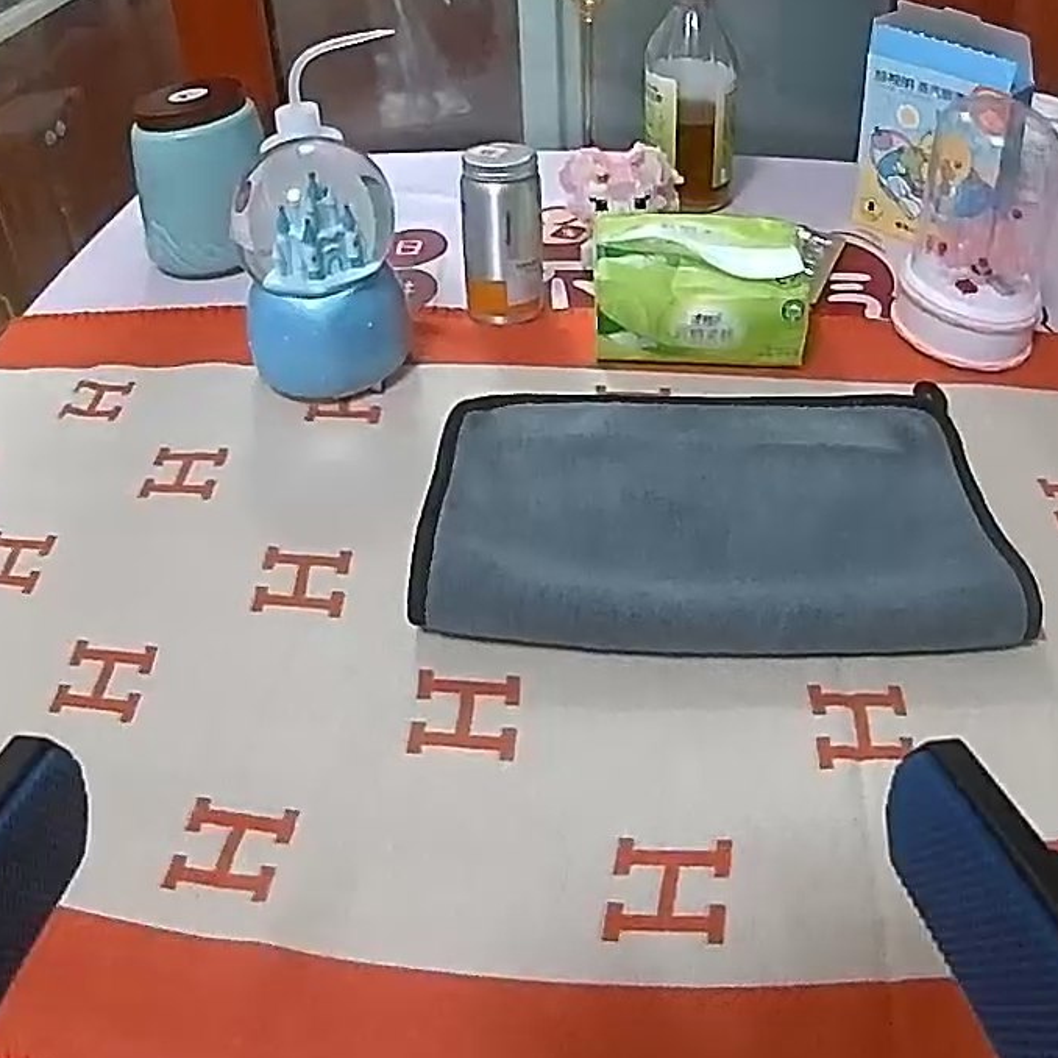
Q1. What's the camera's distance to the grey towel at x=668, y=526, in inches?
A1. Looks like 18.7 inches.

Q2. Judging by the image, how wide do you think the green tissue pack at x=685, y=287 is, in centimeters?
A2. About 13.7 centimeters.

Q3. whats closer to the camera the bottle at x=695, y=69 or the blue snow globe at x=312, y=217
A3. Pretty sure it's the blue snow globe.

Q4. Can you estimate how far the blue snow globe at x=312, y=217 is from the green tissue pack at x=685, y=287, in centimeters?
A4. Roughly 22.5 centimeters.

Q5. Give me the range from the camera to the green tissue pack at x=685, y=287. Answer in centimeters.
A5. 56.2 centimeters.

